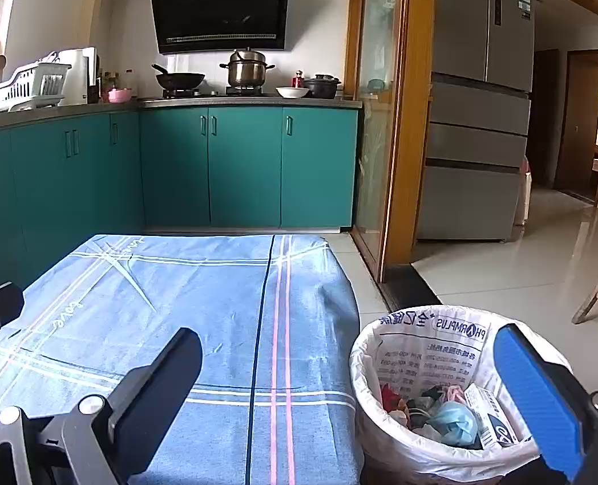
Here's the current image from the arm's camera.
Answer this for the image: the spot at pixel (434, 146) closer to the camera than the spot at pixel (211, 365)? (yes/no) No
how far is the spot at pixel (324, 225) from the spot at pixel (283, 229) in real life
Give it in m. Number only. 0.25
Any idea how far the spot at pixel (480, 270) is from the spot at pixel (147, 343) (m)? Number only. 1.71
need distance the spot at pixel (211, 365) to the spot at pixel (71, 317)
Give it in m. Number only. 0.24
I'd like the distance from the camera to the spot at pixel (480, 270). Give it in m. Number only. 1.67
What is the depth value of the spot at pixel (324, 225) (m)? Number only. 2.13
